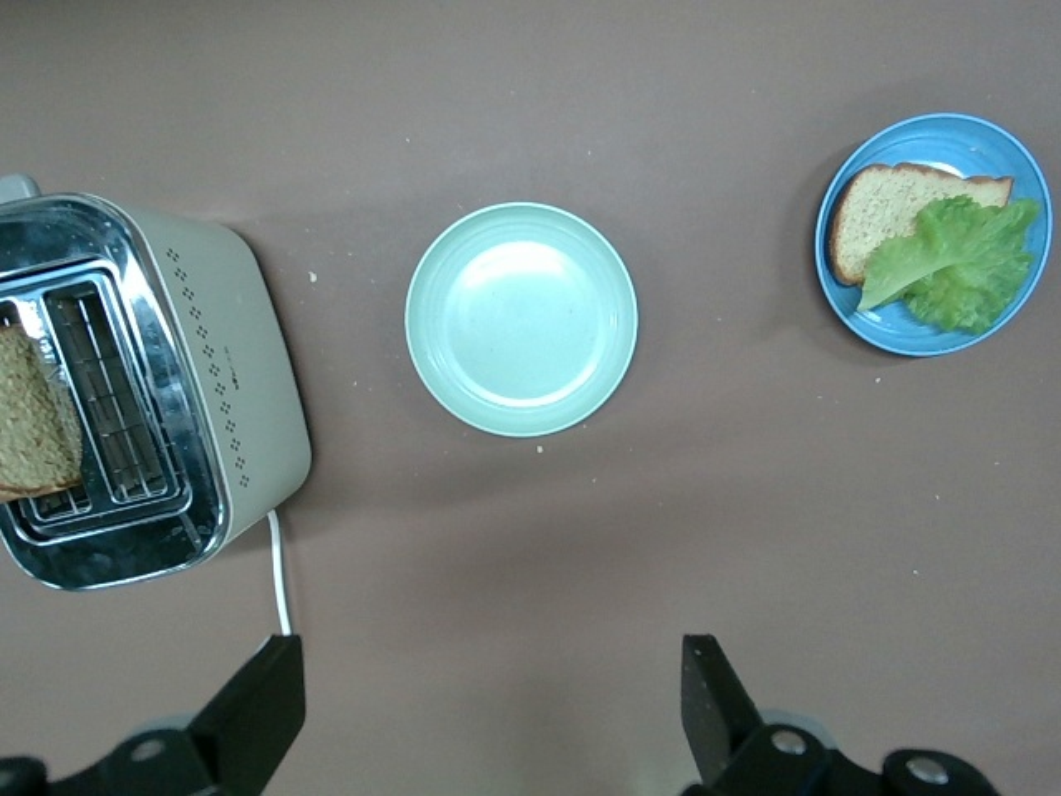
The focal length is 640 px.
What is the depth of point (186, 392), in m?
0.403
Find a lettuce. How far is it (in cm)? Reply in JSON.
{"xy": [964, 264], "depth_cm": 51.8}
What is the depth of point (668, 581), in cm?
61.2
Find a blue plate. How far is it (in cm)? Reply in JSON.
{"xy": [959, 145], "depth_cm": 54.1}
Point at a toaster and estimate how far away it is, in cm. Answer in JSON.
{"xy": [145, 307], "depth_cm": 39.2}
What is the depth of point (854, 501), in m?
0.599
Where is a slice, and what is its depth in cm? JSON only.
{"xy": [882, 199], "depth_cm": 53.6}
